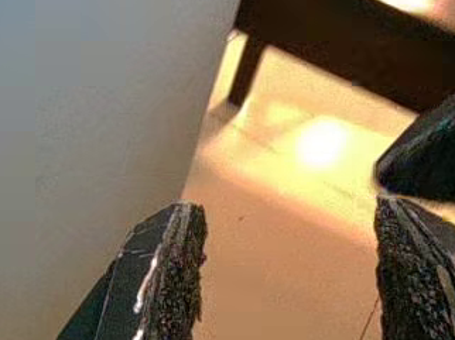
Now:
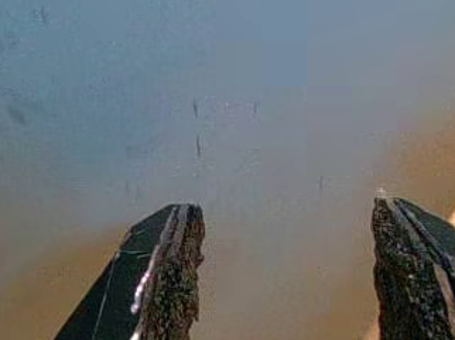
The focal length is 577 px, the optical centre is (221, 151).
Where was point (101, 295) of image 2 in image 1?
on the gripper
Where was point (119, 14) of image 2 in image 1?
out of view
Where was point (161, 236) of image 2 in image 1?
on the gripper
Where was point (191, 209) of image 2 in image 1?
on the gripper
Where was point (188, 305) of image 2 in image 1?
on the gripper
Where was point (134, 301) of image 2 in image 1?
on the gripper
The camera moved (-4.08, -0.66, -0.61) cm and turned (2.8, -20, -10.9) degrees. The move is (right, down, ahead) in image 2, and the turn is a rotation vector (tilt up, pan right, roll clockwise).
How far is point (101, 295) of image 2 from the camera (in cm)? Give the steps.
Same point in image 1: it moves with the camera, so can't triangulate
Depth by eye ≈ 8.3 cm
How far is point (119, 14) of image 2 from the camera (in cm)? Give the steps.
Same point in image 1: out of view, so can't triangulate
Depth by eye ≈ 10.0 cm
